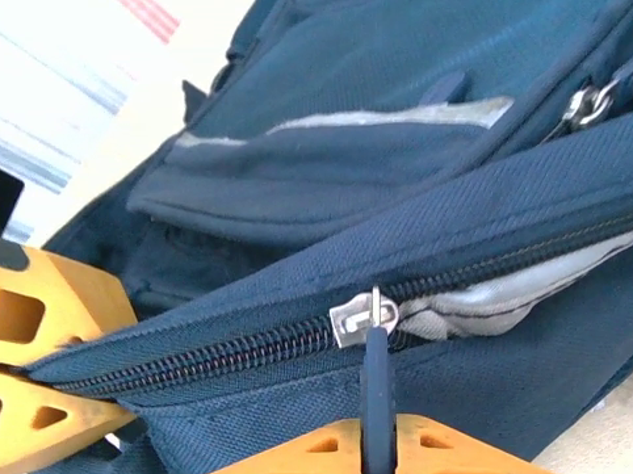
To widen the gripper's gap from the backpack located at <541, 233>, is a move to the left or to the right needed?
left

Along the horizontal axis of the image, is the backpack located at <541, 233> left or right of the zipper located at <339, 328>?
right

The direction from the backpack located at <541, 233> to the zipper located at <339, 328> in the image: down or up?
down

